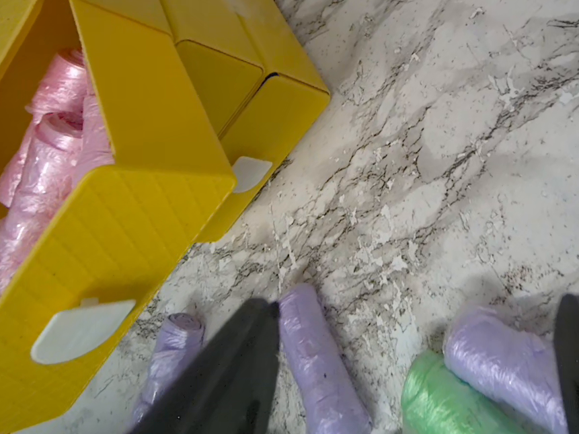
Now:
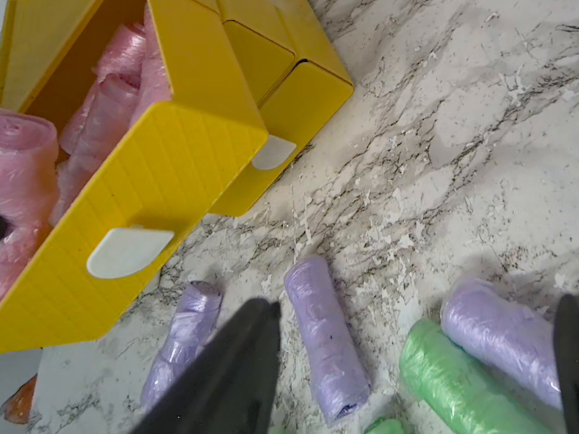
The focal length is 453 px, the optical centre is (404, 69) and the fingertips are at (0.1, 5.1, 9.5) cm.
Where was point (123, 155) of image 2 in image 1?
[60, 232]
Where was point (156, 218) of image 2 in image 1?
[113, 287]
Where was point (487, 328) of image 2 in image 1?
[495, 364]
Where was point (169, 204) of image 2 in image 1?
[126, 271]
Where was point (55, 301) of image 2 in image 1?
out of view
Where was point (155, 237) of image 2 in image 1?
[111, 311]
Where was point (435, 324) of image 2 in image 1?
[437, 357]
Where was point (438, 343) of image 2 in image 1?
[442, 381]
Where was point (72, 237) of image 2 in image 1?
[10, 326]
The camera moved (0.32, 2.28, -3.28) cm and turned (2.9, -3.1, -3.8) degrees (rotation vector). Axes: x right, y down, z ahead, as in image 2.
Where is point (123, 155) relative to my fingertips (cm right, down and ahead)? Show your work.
Match in image 1: (60, 232)
Lens distortion: small
Corrected for the turn = (60, 232) rotated by (-2.9, 3.1, 3.8) degrees = (81, 229)
Shift in y = 229 - 155 = 74 px
Pixels from centre = 229 - 69 = 160 px
Depth = (focal length * move down - pixels from centre * move ahead) / shift = (453 * 2.28 - 160 * (-3.28)) / 74 = (1032.84 - (-524.8)) / 74 = 1557.64 / 74 = 21.0 cm
Right of the camera: about -13.0 cm
Down from the camera: about 3.8 cm
From the fingertips = (right, down, depth) - fingertips = (-13.0, 3.8, 21.0) - (0.1, 5.1, 9.5) = (-13.1, -1.3, 11.5) cm
If I closed now, would that point be between the fingertips? no
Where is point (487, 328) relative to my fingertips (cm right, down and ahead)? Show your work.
Match in image 1: (495, 364)
Lens distortion: small
Corrected for the turn = (495, 364) rotated by (-2.9, 3.1, 3.8) degrees = (503, 408)
Shift in y = 408 - 328 = 80 px
Pixels from centre = 408 - 69 = 339 px
Depth = (focal length * move down - pixels from centre * move ahead) / shift = (453 * 2.28 - 339 * (-3.28)) / 80 = (1032.84 - (-1111.92)) / 80 = 2144.76 / 80 = 26.8 cm
Right of the camera: about 4.9 cm
Down from the camera: about 14.3 cm
From the fingertips = (right, down, depth) - fingertips = (4.9, 14.3, 26.8) - (0.1, 5.1, 9.5) = (4.8, 9.2, 17.3) cm
If I closed now, would that point be between the fingertips? no
